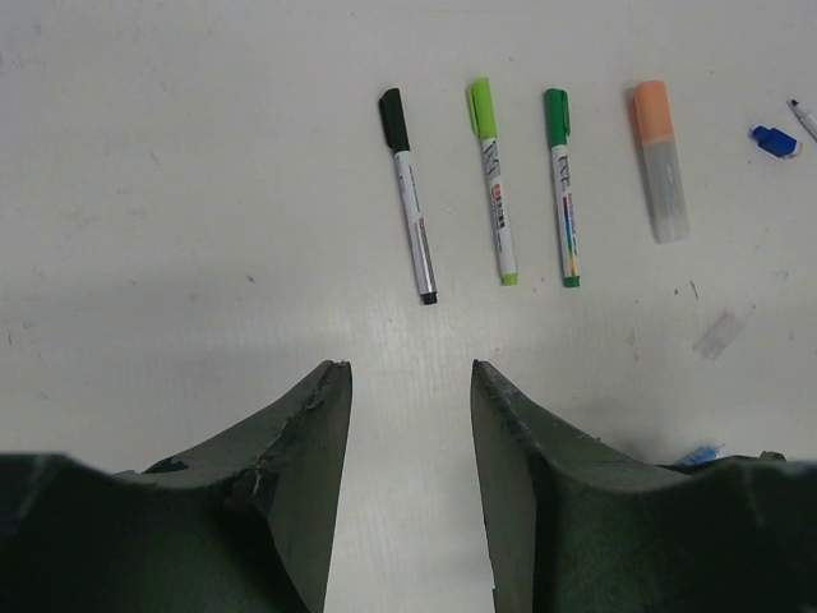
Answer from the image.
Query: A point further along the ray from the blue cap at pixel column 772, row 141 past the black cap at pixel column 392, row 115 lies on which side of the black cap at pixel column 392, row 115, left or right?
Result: left
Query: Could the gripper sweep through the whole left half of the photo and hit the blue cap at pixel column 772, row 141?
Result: no
